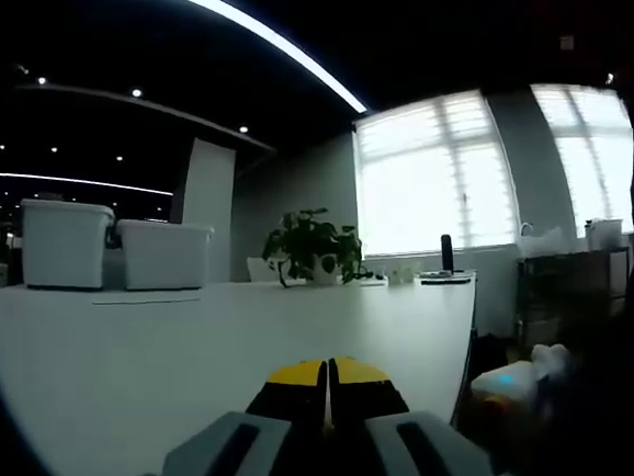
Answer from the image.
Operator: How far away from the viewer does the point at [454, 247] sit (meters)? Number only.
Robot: 1.87
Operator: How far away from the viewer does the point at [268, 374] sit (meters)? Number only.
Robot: 0.14
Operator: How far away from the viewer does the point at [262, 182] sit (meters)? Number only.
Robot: 3.51
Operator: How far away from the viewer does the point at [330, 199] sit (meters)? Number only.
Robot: 2.72
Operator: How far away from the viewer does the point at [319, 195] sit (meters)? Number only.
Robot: 2.83
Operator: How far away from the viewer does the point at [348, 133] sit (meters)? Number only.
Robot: 2.68
